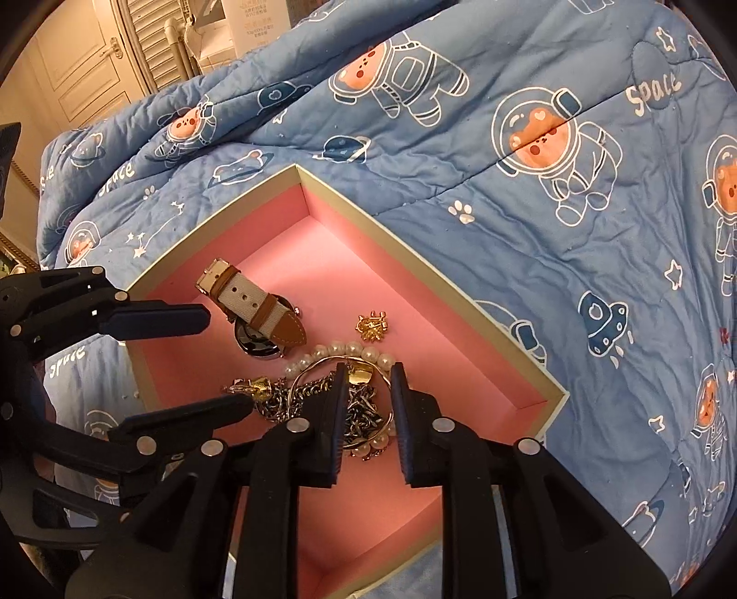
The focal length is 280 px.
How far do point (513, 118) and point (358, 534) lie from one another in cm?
27.1

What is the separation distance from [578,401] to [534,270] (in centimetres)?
9.3

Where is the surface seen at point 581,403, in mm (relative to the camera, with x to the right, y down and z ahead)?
(130, 65, 127)

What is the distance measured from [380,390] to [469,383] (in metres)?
0.049

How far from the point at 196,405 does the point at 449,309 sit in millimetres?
117

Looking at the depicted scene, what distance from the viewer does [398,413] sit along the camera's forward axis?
0.089 meters

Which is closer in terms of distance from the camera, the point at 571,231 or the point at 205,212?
the point at 571,231

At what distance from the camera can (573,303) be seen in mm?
158

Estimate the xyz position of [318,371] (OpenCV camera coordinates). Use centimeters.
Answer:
(-2.7, 4.0, 14.8)

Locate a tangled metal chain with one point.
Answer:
(364,406)

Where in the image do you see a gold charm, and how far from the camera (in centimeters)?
(372, 326), 15.5 centimeters

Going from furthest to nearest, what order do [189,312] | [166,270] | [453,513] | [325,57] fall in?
[325,57] > [166,270] > [189,312] > [453,513]

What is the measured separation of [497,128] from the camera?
160 mm

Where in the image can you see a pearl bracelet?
(350,349)

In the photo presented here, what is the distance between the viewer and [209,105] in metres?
0.204

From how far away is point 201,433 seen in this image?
8.4 centimetres

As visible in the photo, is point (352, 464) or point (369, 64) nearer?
point (352, 464)

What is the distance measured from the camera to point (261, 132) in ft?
0.802

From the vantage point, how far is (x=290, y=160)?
0.773 ft

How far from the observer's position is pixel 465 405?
0.137m
